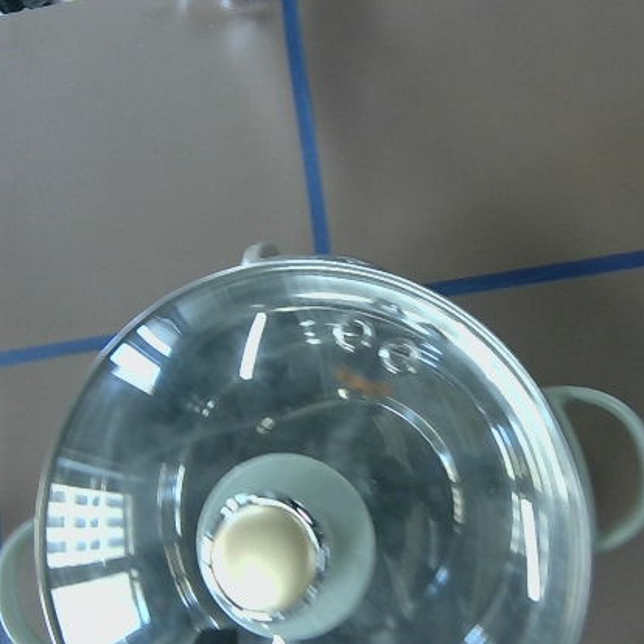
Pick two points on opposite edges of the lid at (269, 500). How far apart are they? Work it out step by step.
Actual size: about 22.7 cm
Edges: (39, 498), (585, 504)
Size in the image = sqrt((585 - 39)^2 + (504 - 498)^2) = 546 px
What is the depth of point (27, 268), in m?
0.458
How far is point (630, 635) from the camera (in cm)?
38.6
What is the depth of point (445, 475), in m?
0.335
